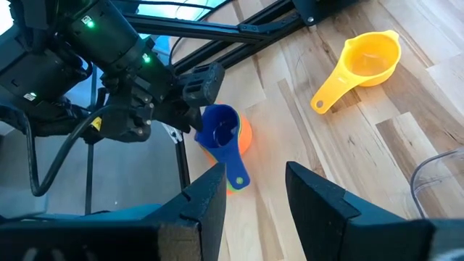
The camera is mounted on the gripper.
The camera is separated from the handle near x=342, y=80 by 0.32 m.
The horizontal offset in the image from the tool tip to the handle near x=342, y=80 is 0.13 m to the right.
